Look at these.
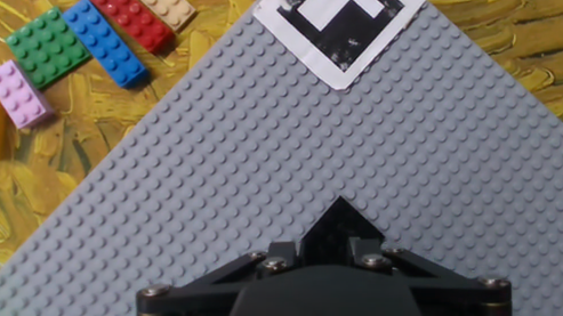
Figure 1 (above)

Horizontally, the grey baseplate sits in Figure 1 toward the right.
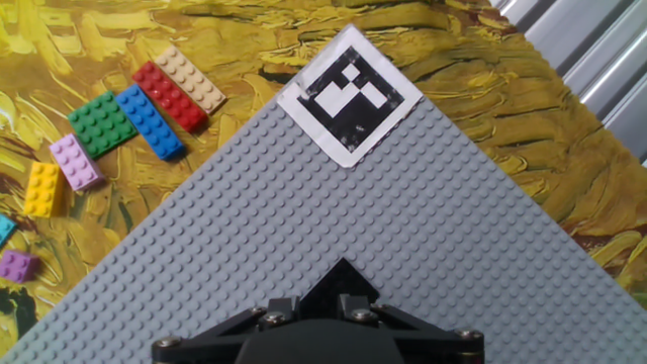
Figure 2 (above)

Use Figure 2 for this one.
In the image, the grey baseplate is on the right.
